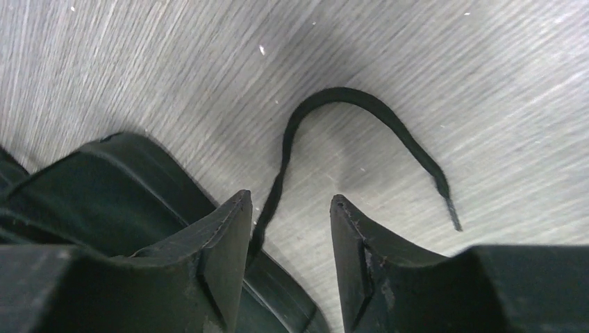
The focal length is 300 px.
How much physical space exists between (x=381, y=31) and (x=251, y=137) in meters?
0.08

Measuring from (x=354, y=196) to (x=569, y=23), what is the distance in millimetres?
105

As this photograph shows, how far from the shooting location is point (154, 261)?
0.06 meters

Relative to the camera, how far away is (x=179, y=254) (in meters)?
0.07

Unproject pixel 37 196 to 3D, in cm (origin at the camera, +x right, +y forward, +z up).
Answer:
(-12.3, 14.1, -1.4)

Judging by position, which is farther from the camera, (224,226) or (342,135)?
(342,135)

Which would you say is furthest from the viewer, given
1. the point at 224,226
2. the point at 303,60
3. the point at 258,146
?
the point at 258,146

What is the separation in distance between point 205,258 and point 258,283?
0.364ft

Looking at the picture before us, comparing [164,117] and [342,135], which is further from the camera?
[164,117]

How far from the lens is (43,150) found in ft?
0.73

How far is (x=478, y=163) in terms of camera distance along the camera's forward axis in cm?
13.0

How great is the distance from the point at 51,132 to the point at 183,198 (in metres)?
0.12

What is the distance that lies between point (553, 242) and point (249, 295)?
0.16 metres

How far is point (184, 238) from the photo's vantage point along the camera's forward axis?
3.49 inches

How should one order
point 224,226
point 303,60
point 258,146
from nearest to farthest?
point 224,226 → point 303,60 → point 258,146

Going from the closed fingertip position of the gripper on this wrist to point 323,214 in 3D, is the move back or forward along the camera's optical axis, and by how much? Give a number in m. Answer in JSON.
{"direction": "forward", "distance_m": 0.019}

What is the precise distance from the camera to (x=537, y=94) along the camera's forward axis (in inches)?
4.37

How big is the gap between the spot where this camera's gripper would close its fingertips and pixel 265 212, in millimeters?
37

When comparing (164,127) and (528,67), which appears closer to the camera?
(528,67)

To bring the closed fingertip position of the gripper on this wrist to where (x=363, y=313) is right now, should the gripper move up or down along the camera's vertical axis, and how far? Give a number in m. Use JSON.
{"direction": "down", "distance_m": 0.023}

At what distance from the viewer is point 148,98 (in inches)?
6.66

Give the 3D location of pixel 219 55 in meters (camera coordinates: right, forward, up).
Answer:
(-0.037, 0.143, 0.054)

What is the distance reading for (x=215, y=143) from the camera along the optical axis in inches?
6.66

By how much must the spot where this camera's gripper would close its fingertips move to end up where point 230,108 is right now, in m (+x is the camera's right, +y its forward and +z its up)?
(-0.031, 0.006, 0.047)

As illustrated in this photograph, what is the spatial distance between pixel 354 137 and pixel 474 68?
0.06 metres

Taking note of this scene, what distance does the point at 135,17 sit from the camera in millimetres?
147

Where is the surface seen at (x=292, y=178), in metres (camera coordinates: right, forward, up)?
(-0.002, 0.164, -0.006)
